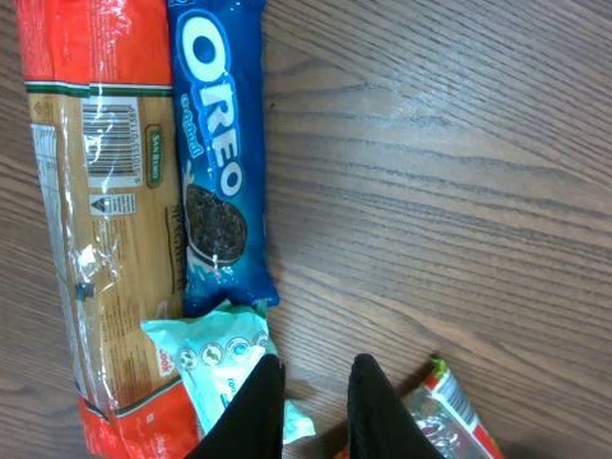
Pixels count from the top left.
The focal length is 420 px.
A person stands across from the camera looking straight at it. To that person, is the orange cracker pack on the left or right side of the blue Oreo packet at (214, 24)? right
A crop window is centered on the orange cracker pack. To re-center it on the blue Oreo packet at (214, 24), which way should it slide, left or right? right
